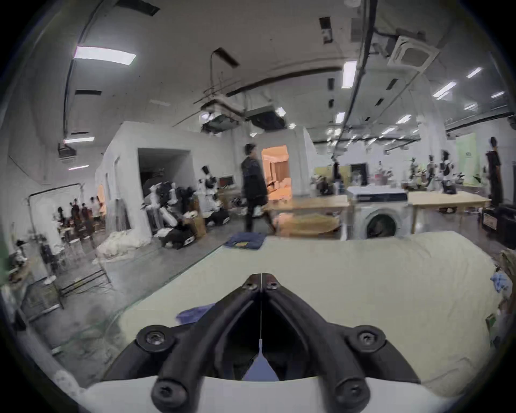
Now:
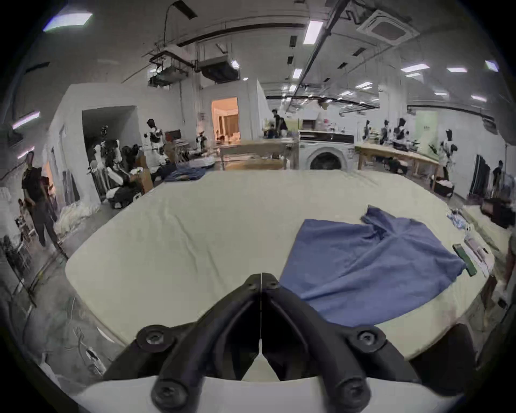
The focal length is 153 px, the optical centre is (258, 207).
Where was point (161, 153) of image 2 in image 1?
[215, 200]
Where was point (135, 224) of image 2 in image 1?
[198, 300]
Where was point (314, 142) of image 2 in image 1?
[370, 204]
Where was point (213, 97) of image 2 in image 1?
[263, 145]
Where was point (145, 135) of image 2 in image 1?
[200, 181]
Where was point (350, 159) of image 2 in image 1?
[405, 218]
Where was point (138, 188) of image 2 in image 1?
[191, 232]
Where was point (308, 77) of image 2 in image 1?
[351, 119]
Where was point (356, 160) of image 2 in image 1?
[410, 218]
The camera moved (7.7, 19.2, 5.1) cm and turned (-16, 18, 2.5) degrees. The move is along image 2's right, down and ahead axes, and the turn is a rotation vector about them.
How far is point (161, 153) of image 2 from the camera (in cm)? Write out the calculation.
Match in image 1: (215, 200)
Lens distortion: too large to triangulate
Depth by eye ≈ 305.7 cm
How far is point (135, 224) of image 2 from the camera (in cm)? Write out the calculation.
Match in image 1: (198, 300)
Lens distortion: too large to triangulate
Depth by eye ≈ 48.5 cm
